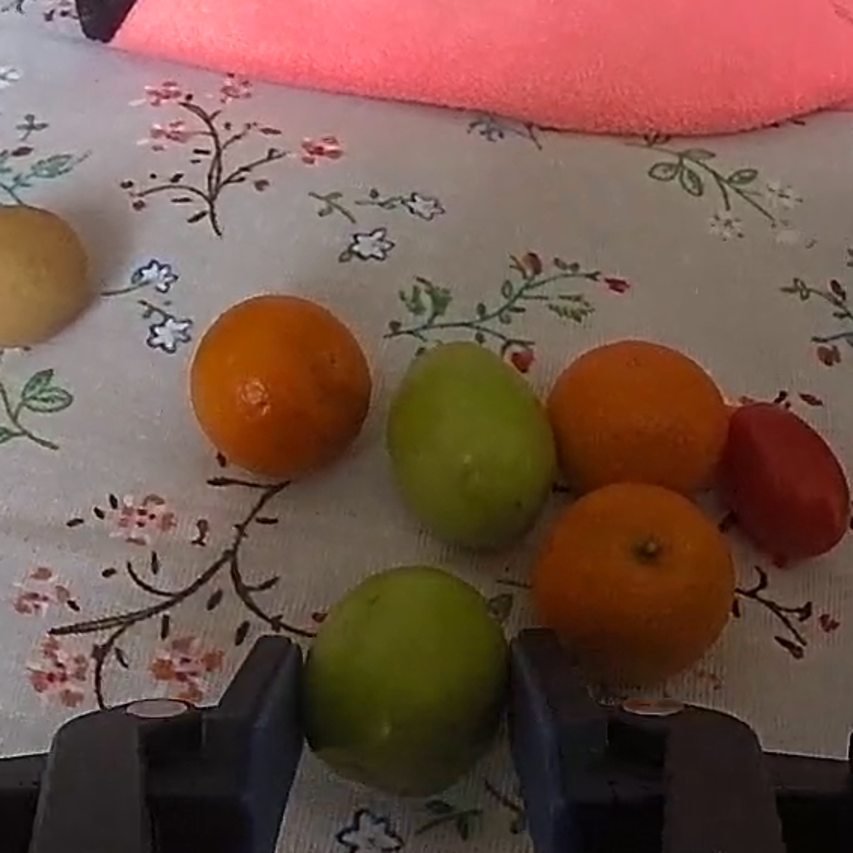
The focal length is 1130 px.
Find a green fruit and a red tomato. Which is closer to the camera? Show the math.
Green fruit: pixel (403, 675), depth ~ 14.0 cm
Red tomato: pixel (784, 483), depth ~ 18.6 cm
Depths: 14.0 < 18.6
Closer to the camera: green fruit
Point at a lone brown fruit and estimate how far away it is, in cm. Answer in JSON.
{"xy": [8, 276], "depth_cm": 19.9}
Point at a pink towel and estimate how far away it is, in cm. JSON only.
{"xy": [535, 12], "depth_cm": 27.0}
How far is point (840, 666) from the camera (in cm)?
18.1
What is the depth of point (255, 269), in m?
0.231
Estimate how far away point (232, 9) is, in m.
0.259
